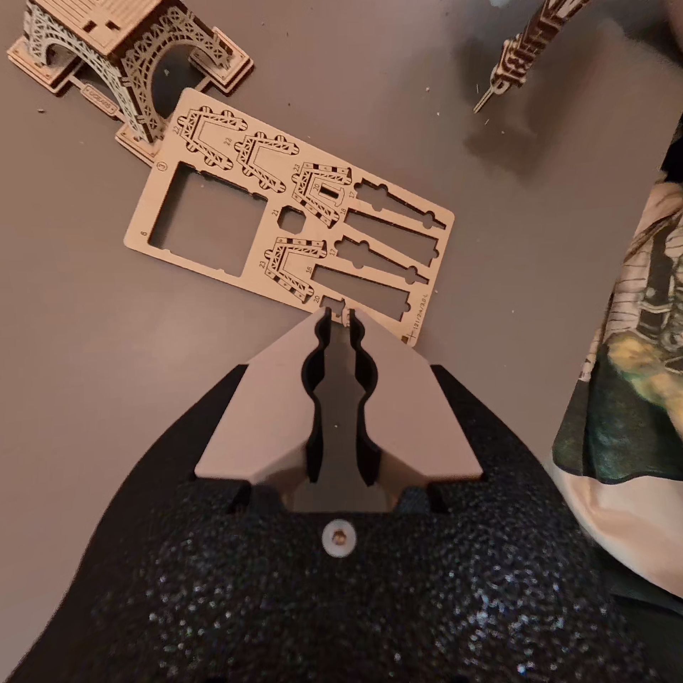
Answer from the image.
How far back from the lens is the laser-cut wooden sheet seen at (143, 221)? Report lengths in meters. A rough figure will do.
Roughly 0.14 m
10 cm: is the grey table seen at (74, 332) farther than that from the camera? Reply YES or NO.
YES
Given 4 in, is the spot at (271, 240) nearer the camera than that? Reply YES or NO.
NO
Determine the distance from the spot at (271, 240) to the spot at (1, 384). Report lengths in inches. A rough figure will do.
Roughly 6 in
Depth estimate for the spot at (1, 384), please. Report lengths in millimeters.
Roughly 140 mm
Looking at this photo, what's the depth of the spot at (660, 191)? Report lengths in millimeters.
Roughly 266 mm
